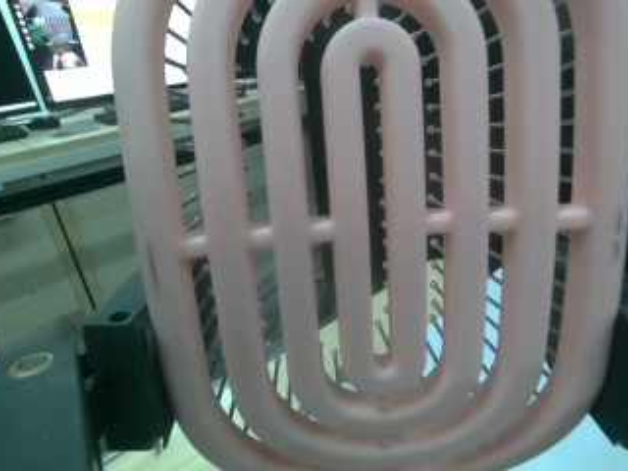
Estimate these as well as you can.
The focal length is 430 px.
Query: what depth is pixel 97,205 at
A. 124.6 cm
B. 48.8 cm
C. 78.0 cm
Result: A
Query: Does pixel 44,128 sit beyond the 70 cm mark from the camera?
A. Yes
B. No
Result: A
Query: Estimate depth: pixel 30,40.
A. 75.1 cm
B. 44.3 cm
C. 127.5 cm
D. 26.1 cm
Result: C
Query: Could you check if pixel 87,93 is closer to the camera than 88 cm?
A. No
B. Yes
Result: A
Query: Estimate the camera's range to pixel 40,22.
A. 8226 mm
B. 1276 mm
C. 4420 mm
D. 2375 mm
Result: B
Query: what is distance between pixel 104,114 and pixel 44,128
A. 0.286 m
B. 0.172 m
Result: B
